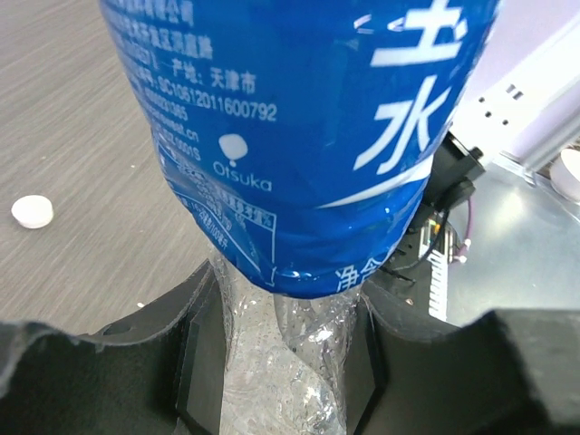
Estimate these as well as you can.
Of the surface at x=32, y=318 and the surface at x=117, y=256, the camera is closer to the surface at x=32, y=318.
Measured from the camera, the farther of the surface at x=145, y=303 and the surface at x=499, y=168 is the surface at x=499, y=168.
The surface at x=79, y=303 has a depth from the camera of 31.7 centimetres.
